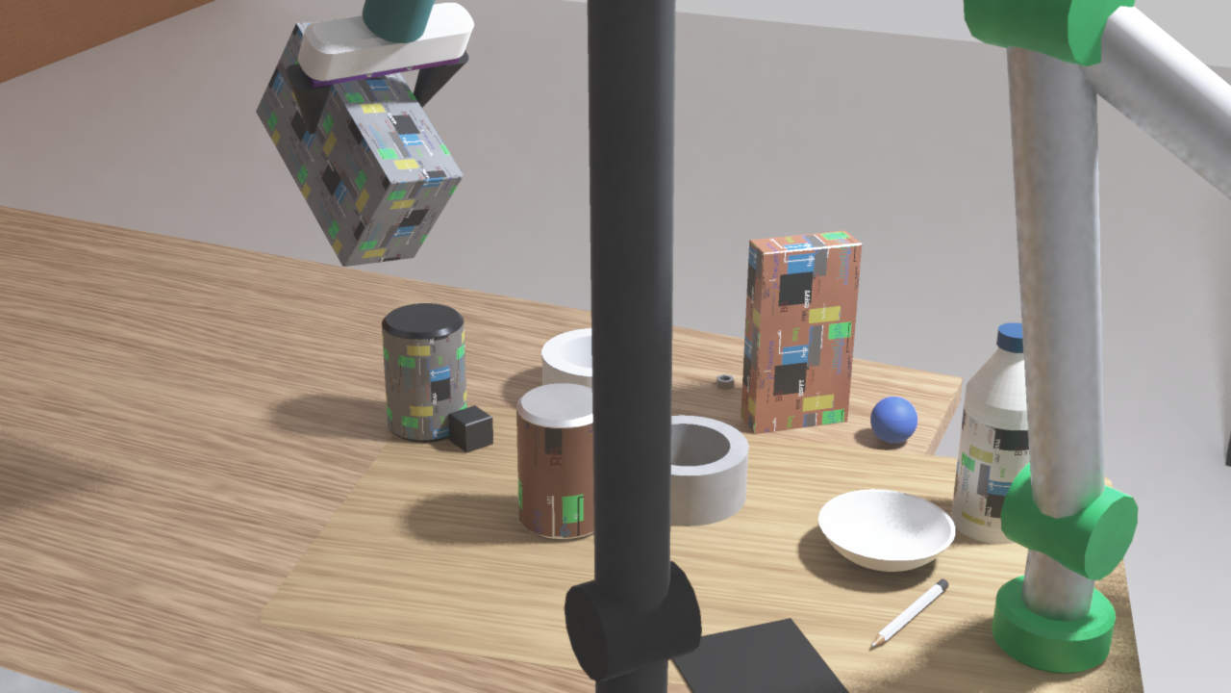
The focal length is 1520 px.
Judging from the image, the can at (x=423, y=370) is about 0.13 m long.
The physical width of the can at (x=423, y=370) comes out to 0.07 m.
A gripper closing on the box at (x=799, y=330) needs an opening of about 0.10 m.
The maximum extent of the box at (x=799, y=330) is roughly 0.18 m.
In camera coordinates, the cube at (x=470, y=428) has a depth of 1.36 m.
